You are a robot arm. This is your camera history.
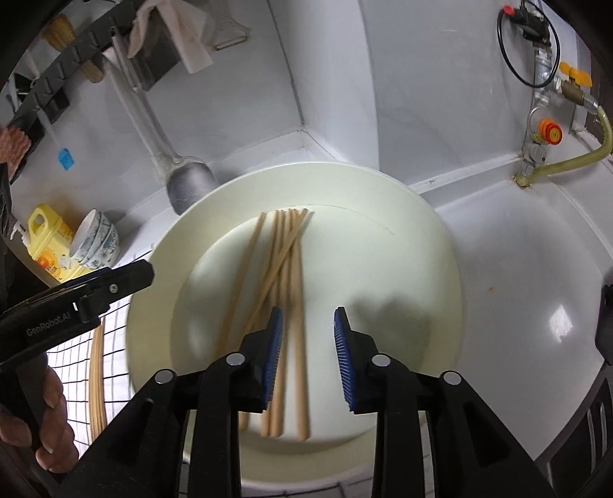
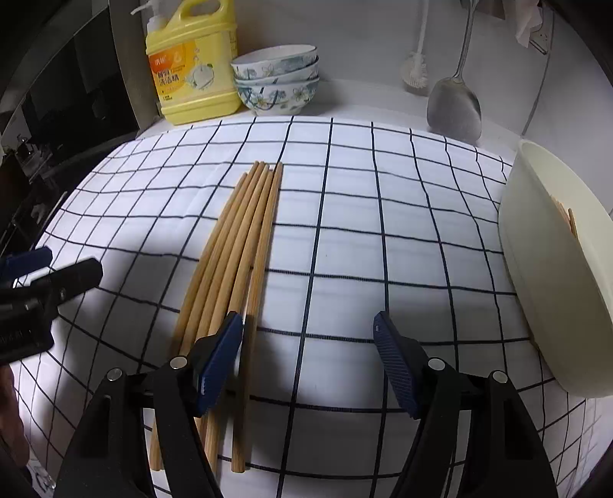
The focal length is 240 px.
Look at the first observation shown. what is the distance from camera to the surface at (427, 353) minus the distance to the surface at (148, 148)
-6.5 inches.
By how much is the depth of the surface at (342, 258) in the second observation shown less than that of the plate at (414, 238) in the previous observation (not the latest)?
1.8 inches.
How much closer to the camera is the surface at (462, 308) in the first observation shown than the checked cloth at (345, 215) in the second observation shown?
2.1 inches.
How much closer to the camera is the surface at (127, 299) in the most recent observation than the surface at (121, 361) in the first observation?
4.0 inches.
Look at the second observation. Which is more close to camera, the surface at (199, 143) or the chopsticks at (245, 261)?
The chopsticks at (245, 261).
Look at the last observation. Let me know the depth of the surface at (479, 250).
6.2 inches.
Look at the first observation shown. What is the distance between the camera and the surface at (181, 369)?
7.5 inches.
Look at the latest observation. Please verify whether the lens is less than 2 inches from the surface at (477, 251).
No.
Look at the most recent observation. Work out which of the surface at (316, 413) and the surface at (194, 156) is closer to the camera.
The surface at (316, 413).
